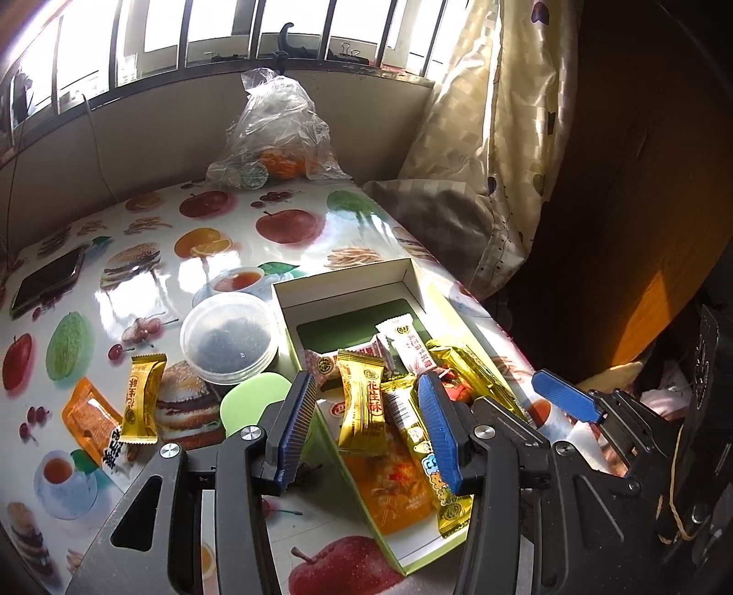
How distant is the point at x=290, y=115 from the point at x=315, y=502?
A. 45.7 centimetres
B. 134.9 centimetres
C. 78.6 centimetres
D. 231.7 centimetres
A. 45.7 centimetres
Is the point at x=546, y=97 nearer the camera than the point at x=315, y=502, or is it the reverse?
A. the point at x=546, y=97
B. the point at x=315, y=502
B. the point at x=315, y=502
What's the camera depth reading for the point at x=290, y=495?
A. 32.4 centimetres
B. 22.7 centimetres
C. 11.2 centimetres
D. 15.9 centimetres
D. 15.9 centimetres
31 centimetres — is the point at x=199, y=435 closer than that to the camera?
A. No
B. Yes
B. Yes
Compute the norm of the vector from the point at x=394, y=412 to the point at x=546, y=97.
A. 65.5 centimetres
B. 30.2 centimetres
A. 65.5 centimetres
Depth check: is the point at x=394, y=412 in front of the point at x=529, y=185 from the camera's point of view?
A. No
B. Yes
B. Yes
